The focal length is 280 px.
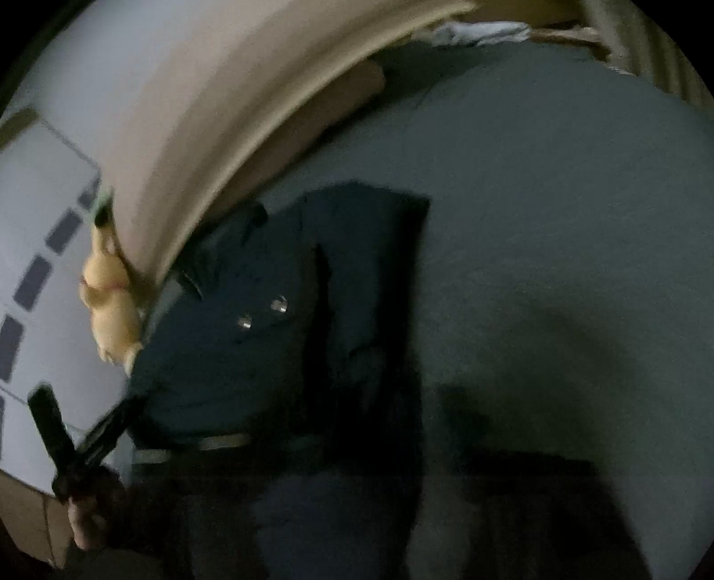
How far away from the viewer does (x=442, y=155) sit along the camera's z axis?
257 mm

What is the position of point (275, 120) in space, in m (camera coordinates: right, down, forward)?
(-0.134, -0.285, 0.386)

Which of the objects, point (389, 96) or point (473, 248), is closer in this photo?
point (473, 248)

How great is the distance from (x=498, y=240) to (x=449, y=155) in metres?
0.134

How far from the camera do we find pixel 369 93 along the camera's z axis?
428mm

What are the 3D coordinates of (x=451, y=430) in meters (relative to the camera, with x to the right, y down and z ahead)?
(0.049, 0.072, 0.124)

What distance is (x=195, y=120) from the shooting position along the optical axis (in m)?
0.358

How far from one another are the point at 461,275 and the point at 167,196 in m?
0.573

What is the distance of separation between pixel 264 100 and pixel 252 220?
0.714ft

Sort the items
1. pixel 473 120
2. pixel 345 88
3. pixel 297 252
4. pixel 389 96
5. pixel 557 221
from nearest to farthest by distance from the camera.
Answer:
1. pixel 557 221
2. pixel 297 252
3. pixel 473 120
4. pixel 345 88
5. pixel 389 96

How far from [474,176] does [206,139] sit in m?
0.440

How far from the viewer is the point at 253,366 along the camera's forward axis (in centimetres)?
20.0

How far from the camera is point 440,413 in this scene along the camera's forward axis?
13.2 centimetres

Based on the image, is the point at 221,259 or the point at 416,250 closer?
the point at 416,250

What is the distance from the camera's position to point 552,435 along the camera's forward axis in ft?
0.309

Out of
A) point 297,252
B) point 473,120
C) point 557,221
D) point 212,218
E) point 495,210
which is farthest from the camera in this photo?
point 212,218

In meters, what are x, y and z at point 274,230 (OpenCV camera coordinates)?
(-0.086, -0.063, 0.276)

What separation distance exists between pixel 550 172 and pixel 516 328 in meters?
0.147

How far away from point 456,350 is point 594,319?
0.086 metres

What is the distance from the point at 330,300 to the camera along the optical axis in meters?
0.184

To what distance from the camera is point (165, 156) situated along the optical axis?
39.5 cm

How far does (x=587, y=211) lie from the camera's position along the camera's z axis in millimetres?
141

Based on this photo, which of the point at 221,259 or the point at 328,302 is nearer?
the point at 328,302
